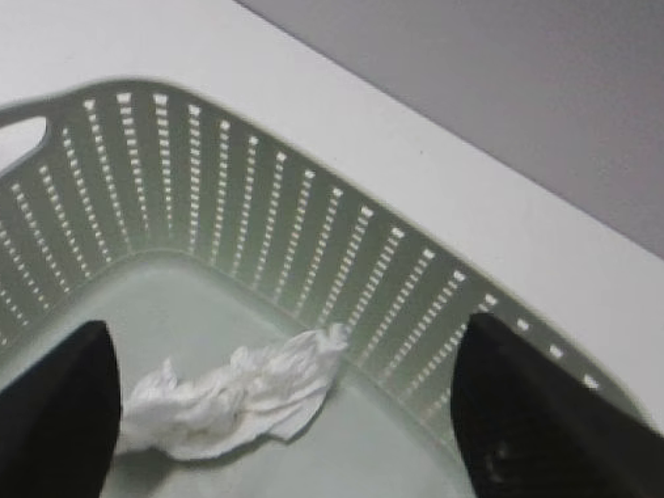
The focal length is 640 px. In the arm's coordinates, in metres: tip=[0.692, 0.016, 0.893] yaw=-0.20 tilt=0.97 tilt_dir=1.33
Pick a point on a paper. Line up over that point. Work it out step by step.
Paper: at (270, 389)
Spot straight below the gripper: (262, 492)
Gap right in the image ≈ 0.001 m
Gap up in the image ≈ 0.031 m
Image right, in the arm's axes = (cos(yaw), sin(yaw)) = (cos(-0.20), sin(-0.20)) = (0.980, -0.199)
Image up, in the arm's axes = (-sin(yaw), cos(yaw)) = (0.199, 0.980)
Move = gap right × image right + gap up × image up = 0.001 × (0.980, -0.199) + 0.031 × (0.199, 0.980) = (0.007, 0.030) m
Target = tip + move = (0.692, 0.016) + (0.007, 0.030) = (0.699, 0.046) m
Distance to move = √(0.007² + 0.030²) = 0.031 m
Lined up before moving (within 0.02 m)? 0.031 ≥ 0.02, so no
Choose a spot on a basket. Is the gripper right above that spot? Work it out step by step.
Basket: at (156, 216)
Spot straight below the gripper: (262, 492)
Gap right in the image ≈ -0.044 m
Gap up in the image ≈ 0.098 m
Image right, in the arm's axes = (cos(yaw), sin(yaw)) = (cos(-0.20), sin(-0.20)) = (0.980, -0.199)
Image up, in the arm's axes = (-sin(yaw), cos(yaw)) = (0.199, 0.980)
Move = gap right × image right + gap up × image up = -0.044 × (0.980, -0.199) + 0.098 × (0.199, 0.980) = (-0.024, 0.105) m
Target = tip + move = (0.692, 0.016) + (-0.024, 0.105) = (0.668, 0.121) m
Distance to move = √((-0.024)² + 0.105²) = 0.108 m
Lined up (within 0.02 m)? 0.108 ≥ 0.02, so no
